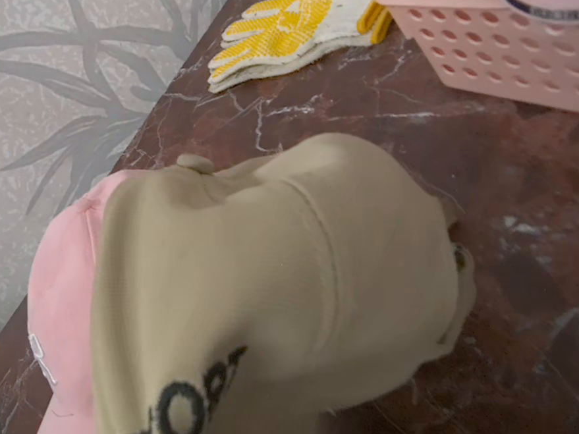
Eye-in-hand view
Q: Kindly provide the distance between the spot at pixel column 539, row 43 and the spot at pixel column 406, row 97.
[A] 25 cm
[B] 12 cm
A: [B]
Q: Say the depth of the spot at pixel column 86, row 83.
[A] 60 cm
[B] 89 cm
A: [A]
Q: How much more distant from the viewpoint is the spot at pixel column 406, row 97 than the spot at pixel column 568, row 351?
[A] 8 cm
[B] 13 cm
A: [B]
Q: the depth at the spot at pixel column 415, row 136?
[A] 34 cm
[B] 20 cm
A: [A]
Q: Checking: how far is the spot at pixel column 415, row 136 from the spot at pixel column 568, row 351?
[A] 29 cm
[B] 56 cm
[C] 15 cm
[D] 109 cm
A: [C]
